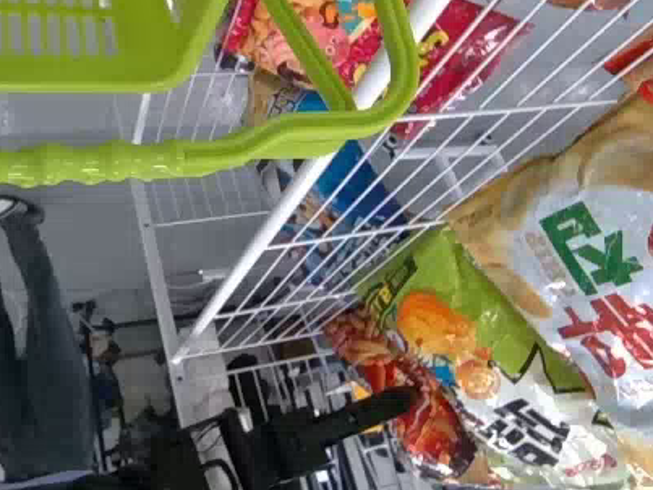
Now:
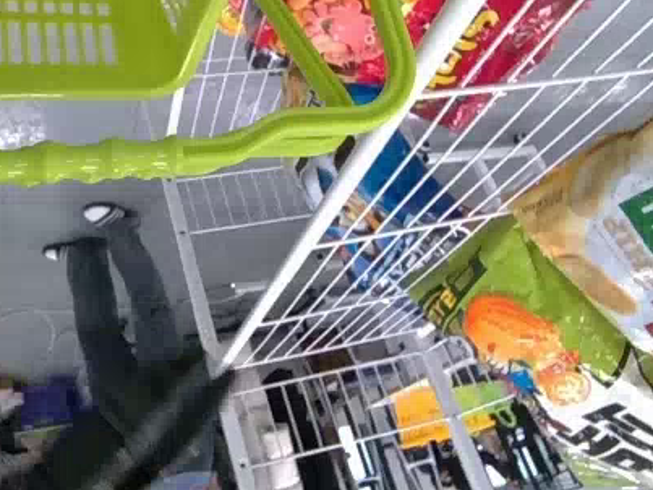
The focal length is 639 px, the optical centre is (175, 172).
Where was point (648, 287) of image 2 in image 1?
[561, 296]
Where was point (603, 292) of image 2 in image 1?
[524, 298]
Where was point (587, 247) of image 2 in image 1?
[511, 257]
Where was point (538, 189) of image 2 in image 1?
[472, 202]
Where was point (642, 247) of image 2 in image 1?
[557, 260]
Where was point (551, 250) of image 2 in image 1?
[480, 258]
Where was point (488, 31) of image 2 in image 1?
[438, 50]
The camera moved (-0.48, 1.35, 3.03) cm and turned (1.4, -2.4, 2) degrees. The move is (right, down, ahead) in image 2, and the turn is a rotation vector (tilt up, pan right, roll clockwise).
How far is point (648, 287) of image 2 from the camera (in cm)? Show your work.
Match in image 1: (561, 296)
Lens distortion: too large to triangulate
Depth ≈ 35.1 cm
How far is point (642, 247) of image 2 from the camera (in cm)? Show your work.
Match in image 1: (557, 260)
Lens distortion: too large to triangulate
Depth ≈ 34.7 cm
